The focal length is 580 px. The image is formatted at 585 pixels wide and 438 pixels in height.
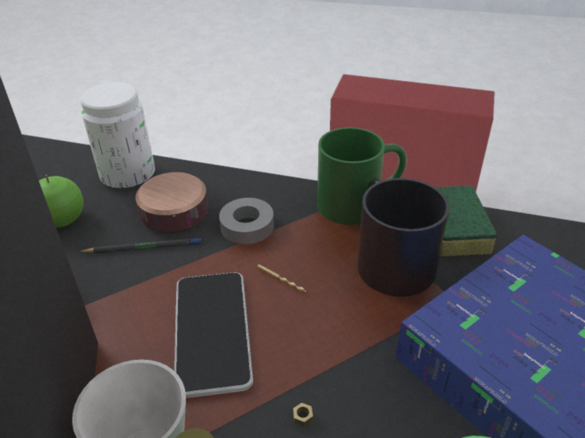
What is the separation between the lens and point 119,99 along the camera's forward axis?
0.699 meters

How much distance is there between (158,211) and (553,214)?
6.113 feet

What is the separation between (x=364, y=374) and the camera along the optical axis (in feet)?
1.760

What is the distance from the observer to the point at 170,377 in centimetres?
45.1

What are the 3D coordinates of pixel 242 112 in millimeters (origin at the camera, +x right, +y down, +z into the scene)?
(-241, -516, 2779)

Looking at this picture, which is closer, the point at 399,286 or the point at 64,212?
the point at 399,286

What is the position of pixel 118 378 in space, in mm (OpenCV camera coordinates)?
(-138, 127, 458)

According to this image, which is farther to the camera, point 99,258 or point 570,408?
point 99,258

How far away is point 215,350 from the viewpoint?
549 mm

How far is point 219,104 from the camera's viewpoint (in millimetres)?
2843

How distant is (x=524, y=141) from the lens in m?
2.539

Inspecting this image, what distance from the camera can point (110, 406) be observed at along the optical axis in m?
0.462

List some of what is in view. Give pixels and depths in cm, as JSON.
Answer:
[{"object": "nut", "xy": [303, 420], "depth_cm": 49.2}, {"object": "mug", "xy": [350, 176], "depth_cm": 65.4}, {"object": "jar", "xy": [118, 134], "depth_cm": 70.6}, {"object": "sponge", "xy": [466, 223], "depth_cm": 65.3}]

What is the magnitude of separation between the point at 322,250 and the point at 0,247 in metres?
0.380

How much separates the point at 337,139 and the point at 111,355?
1.171ft

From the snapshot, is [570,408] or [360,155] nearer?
[570,408]

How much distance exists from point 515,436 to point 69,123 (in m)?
2.648

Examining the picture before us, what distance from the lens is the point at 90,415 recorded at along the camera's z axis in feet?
1.447
